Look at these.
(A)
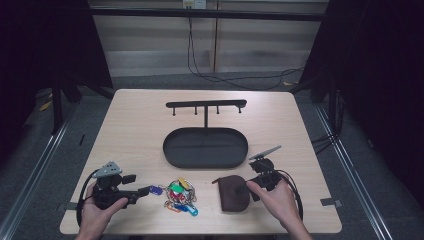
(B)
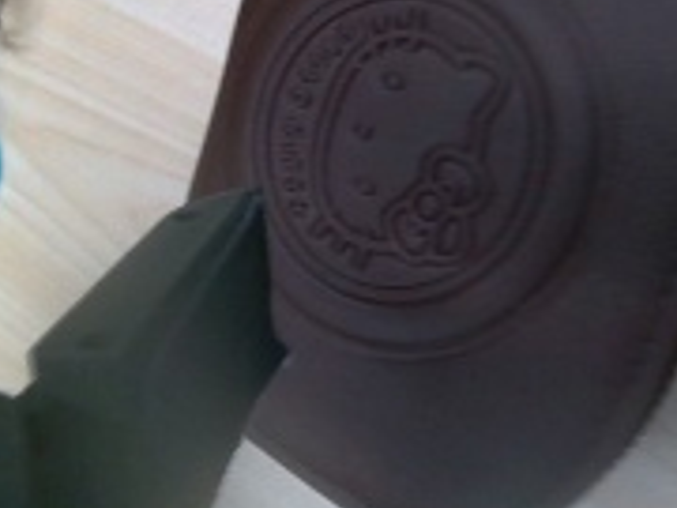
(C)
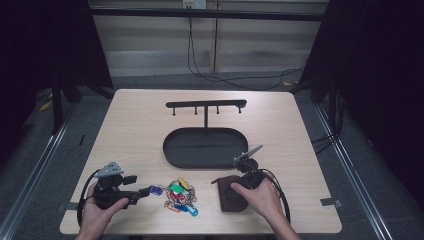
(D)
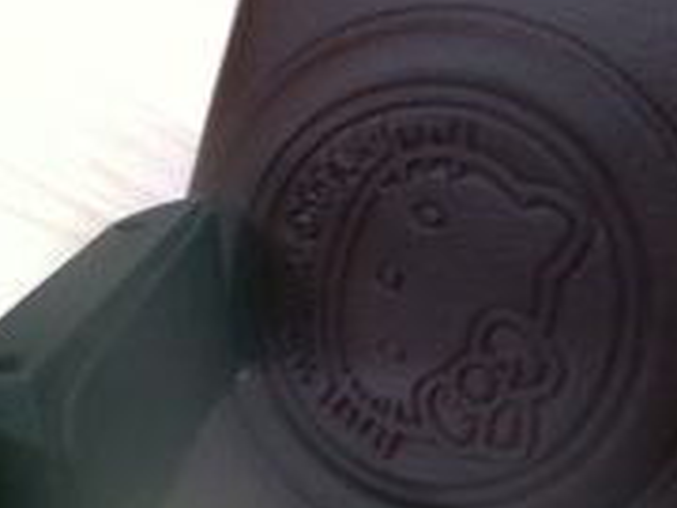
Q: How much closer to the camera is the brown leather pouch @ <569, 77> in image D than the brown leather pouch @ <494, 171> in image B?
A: 3.3 cm
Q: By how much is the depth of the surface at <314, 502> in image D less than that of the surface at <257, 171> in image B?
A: 3.3 cm
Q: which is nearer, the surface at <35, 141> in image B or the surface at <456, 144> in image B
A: the surface at <456, 144> in image B
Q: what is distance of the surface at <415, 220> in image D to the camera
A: roughly 9.4 cm
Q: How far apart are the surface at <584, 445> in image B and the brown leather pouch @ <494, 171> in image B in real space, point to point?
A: roughly 4.1 cm
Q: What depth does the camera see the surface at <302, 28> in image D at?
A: roughly 9.8 cm
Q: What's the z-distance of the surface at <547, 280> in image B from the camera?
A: roughly 11.3 cm
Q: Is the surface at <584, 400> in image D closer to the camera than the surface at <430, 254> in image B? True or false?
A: true
